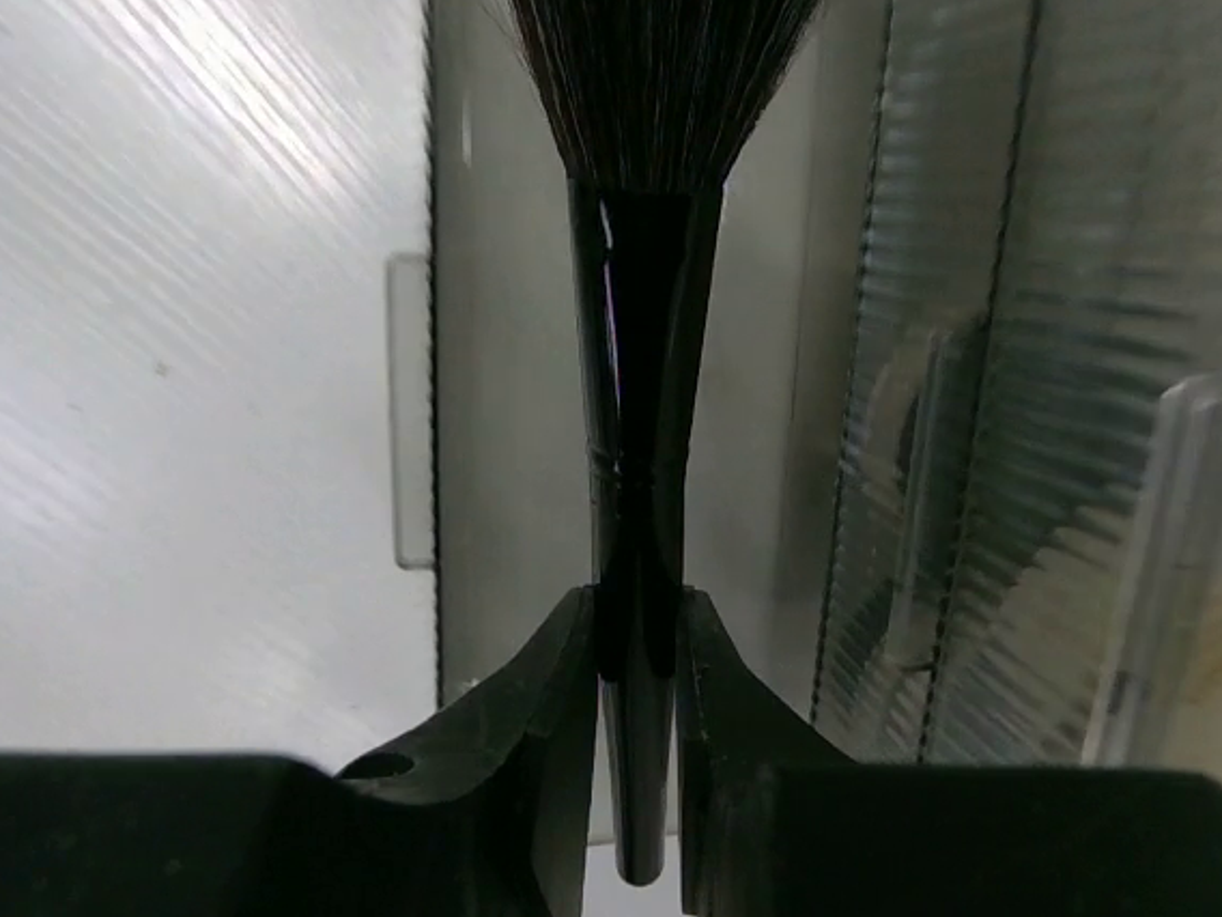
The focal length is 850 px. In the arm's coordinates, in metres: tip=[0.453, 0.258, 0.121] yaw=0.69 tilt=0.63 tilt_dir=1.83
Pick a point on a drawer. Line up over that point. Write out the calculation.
Drawer: pixel (502, 313)
Going straight down, the gripper lands at: (637, 608)
Error right in the picture ≈ -0.010 m
Error up in the picture ≈ 0.042 m
Picture right, in the arm's axes = (cos(yaw), sin(yaw)) = (cos(0.69), sin(0.69)) = (0.771, 0.637)
Picture up, in the arm's axes = (-sin(yaw), cos(yaw)) = (-0.637, 0.771)
Move = error right * picture right + error up * picture up = -0.010 * (0.771, 0.637) + 0.042 * (-0.637, 0.771) = (-0.034, 0.026) m
New position = tip + move = (0.453, 0.258) + (-0.034, 0.026) = (0.419, 0.284) m
Length of the move = sqrt((-0.034)^2 + 0.026^2) = 0.043 m
Lined up to begin with (within 0.02 m)? 0.043 >= 0.02, so no
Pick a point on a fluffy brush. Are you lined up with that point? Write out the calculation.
Fluffy brush: pixel (642, 313)
Going straight down, the gripper lands at: (637, 608)
Error right in the picture ≈ -0.005 m
Error up in the picture ≈ 0.053 m
Picture right, in the arm's axes = (cos(yaw), sin(yaw)) = (cos(0.69), sin(0.69)) = (0.771, 0.637)
Picture up, in the arm's axes = (-sin(yaw), cos(yaw)) = (-0.637, 0.771)
Move = error right * picture right + error up * picture up = -0.005 * (0.771, 0.637) + 0.053 * (-0.637, 0.771) = (-0.038, 0.038) m
New position = tip + move = (0.453, 0.258) + (-0.038, 0.038) = (0.415, 0.296) m
Length of the move = sqrt((-0.038)^2 + 0.038^2) = 0.054 m
Lined up (within 0.02 m)? 0.054 >= 0.02, so no
